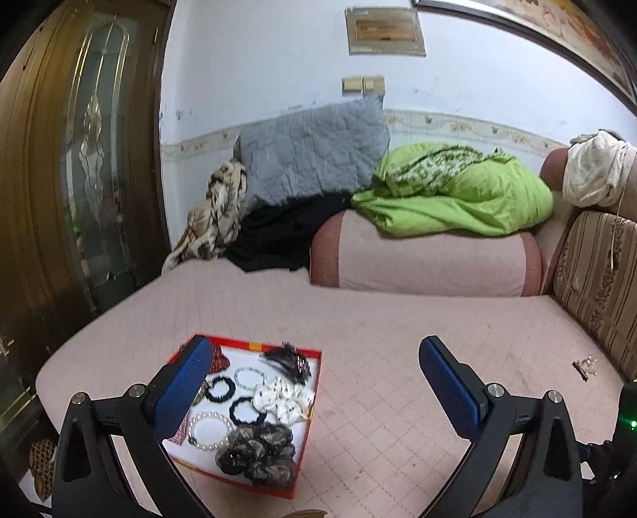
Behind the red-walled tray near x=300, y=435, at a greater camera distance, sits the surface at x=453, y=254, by 37.0 cm.
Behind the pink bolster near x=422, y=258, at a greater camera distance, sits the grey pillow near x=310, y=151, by 12.8 cm.
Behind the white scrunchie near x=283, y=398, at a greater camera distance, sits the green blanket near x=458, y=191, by 31.5 cm.
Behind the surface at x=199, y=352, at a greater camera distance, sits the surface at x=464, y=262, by 54.2 cm.
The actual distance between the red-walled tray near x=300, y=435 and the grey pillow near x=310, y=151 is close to 81.9 cm.
